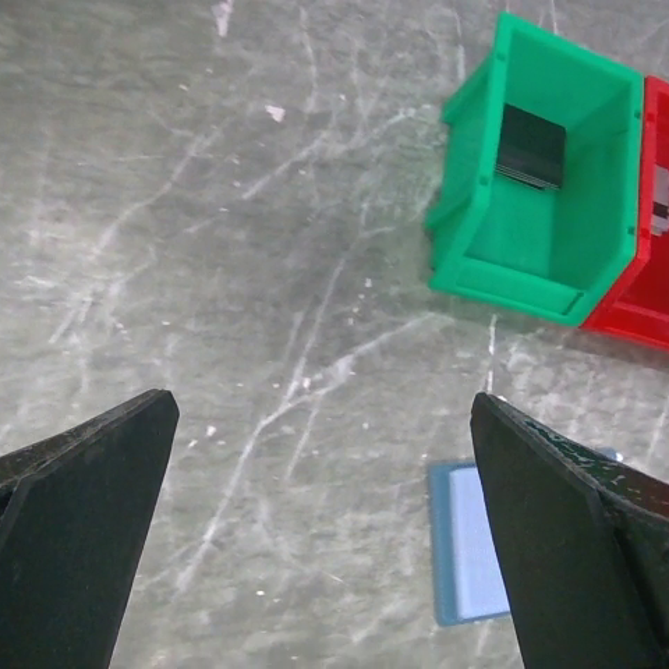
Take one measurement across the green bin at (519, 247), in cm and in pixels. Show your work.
Real size ≈ 18.5 cm
Edge pixels: (519, 310), (560, 39)
Apparent size = sqrt((560 - 519)^2 + (310 - 39)^2) = 274 px
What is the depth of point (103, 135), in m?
0.34
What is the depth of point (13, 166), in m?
0.33
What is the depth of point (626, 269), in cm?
36.2
